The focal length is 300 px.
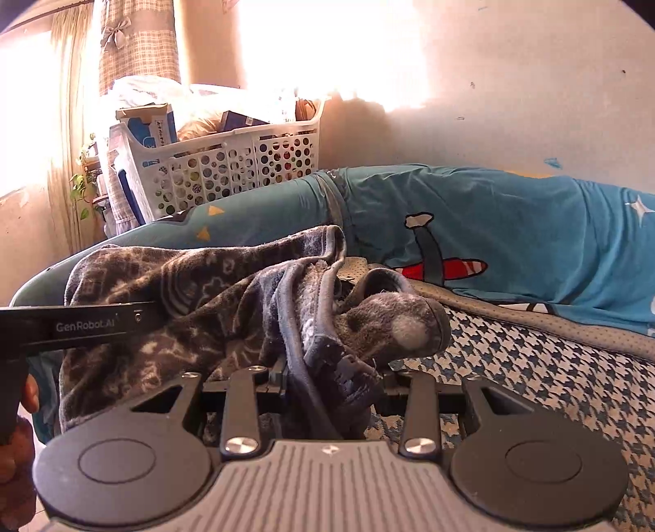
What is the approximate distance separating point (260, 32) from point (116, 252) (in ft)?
2.81

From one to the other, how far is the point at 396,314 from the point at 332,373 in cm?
3.8

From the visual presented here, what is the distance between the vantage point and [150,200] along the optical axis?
415 mm

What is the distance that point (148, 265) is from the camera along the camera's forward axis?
0.662 feet

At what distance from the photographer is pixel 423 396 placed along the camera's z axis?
8.0cm

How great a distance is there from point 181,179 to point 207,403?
0.45 meters

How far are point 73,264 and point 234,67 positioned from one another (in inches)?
33.62

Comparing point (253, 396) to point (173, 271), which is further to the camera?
point (173, 271)

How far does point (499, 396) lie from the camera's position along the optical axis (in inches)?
2.97

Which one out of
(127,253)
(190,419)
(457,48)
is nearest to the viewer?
(190,419)

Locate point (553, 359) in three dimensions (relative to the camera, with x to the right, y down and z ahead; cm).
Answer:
(24.5, 7.9, 26.4)

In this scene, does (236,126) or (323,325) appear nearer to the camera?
(323,325)

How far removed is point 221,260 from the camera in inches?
8.33

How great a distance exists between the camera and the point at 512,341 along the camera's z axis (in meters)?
0.30

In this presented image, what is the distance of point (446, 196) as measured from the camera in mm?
417

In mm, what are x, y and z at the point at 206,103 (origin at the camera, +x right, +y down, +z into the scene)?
(-206, -308, 422)

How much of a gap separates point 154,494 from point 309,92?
697 mm

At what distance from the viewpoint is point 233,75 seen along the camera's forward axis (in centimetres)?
80.9

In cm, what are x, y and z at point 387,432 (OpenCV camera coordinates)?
(4.9, 12.4, 23.9)

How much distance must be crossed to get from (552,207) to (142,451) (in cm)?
43.7

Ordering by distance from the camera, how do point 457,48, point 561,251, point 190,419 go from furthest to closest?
point 457,48 → point 561,251 → point 190,419

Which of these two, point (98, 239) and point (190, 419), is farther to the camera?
point (98, 239)

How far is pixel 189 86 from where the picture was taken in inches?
15.12
